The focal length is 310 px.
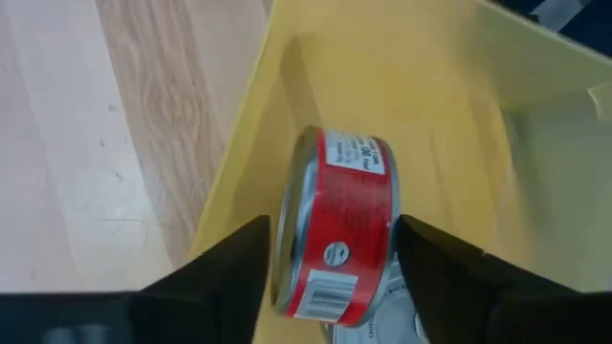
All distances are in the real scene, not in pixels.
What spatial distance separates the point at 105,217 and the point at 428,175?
0.625 feet

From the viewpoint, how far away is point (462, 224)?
20.1cm

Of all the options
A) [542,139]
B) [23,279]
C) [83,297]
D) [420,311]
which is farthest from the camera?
[542,139]

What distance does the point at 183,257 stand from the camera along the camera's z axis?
0.171 meters

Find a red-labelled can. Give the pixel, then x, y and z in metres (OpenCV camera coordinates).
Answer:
(339, 225), at (0.010, 0.015, 0.093)

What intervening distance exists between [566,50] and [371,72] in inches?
3.79

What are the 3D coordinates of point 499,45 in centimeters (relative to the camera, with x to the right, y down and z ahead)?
(9.6, -6.5, 15.4)

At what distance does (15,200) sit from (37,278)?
4.2 cm

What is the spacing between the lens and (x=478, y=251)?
3.00 inches

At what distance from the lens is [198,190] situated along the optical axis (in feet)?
0.571

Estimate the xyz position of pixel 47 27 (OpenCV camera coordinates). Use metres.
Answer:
(-0.138, -0.078, 0.162)

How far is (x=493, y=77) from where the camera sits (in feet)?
0.595

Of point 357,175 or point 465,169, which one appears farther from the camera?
point 465,169

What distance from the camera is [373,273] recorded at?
9.7 centimetres

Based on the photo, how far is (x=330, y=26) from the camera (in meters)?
0.182

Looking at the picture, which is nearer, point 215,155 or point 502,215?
point 215,155

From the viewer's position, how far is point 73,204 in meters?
0.162

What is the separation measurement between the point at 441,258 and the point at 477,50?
0.444 ft
